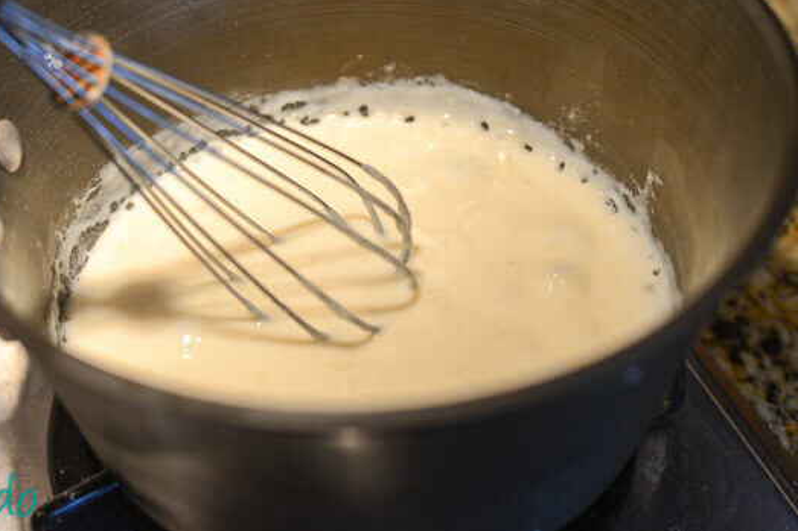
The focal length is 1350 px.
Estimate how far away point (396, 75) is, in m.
0.392
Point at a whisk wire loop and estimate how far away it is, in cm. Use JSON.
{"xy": [189, 119], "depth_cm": 31.7}
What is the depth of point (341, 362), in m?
0.327
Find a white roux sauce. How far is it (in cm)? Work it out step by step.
Pixel: (474, 265)
Edge pixels: (67, 311), (647, 228)
Size in the image = √((647 − 67)² + (311 − 228)²) = 586 px
Real size ≈ 15.3 cm
Depth = focal length × real size ÷ size in the image = 1350 × 15.3 ÷ 586 = 35.2 cm
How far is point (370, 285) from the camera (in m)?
0.349
